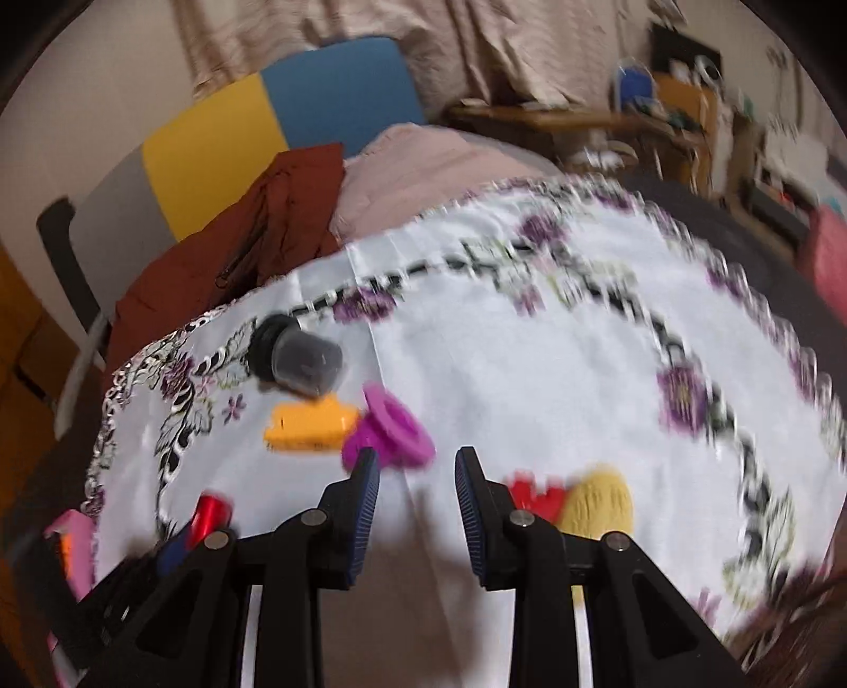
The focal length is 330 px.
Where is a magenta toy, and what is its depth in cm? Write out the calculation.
Location: (398, 440)
Opposite edges: (385, 390), (388, 465)
Span in the image = √((388 − 385)² + (465 − 390)²) = 75 px
Real span ≈ 4.2 cm
Distance from the camera = focal length × real span ÷ span in the image = 330 × 4.2 ÷ 75 = 18.5 cm
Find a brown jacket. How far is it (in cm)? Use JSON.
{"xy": [275, 230], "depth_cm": 49.5}
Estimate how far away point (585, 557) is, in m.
0.064
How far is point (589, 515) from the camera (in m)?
0.130
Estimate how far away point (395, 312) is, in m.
0.280
